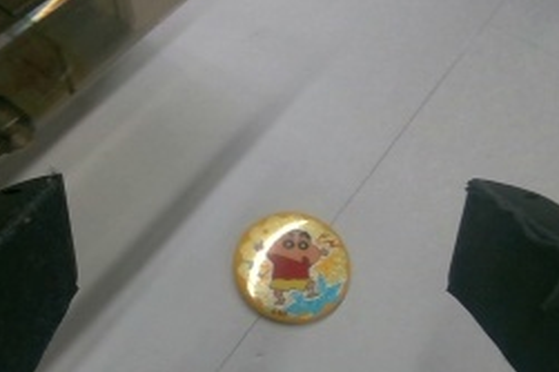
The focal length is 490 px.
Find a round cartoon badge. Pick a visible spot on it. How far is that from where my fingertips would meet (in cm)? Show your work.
Where the fingertips would meet: pixel (253, 228), depth ≈ 10.8 cm
Round cartoon badge: pixel (292, 259), depth ≈ 18.3 cm
Ahead = object depth − fingertip depth = 18.3 − 10.8 = 7.5 cm
Right of the fingertips ≈ 1.8 cm
Down from the fingertips ≈ 0.8 cm
Straight-line distance = √(ahead² + right² + down²) = √(7.5² + 1.8² + 0.8²) = 7.8 cm
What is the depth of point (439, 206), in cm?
20.0
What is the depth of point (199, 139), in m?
0.213
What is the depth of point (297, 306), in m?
0.176
